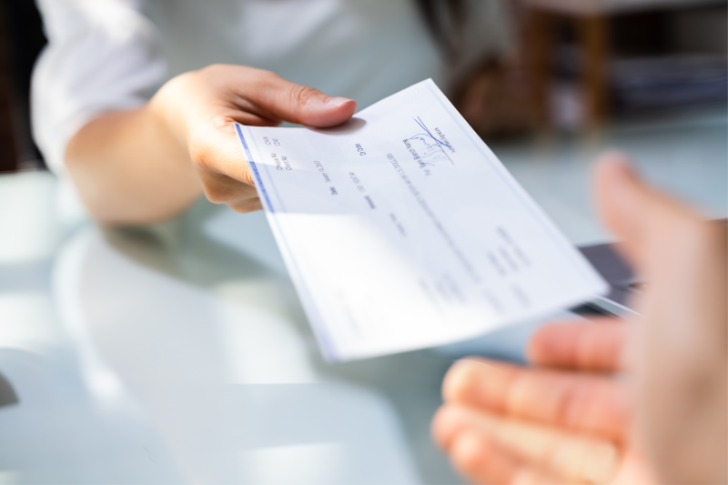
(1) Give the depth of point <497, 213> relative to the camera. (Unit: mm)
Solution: Approximately 301mm.
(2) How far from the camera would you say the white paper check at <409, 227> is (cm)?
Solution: Approximately 30.3cm.
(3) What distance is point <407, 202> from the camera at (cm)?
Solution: Approximately 31.7cm.
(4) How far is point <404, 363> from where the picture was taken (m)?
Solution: Approximately 0.374m.
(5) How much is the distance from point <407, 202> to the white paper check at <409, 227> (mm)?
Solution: Approximately 18mm.
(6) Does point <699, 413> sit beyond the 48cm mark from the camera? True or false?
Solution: False.
